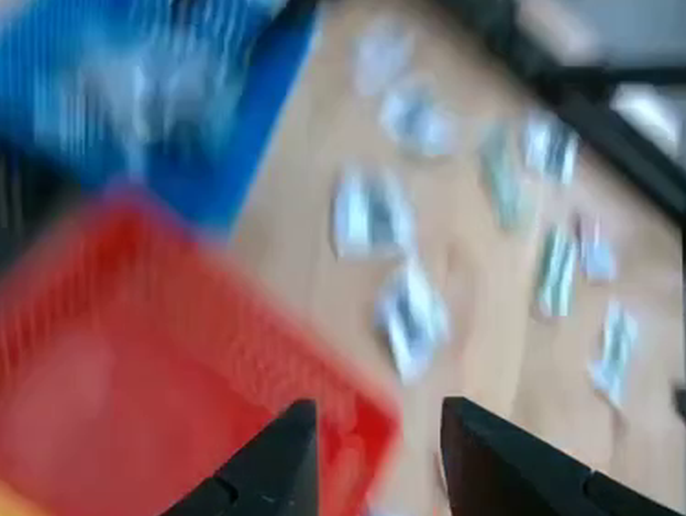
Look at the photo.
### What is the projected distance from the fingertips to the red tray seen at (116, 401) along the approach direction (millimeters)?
~130 mm

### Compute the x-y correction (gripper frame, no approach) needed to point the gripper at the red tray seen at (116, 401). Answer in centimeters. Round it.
left by 10 cm, down by 7 cm

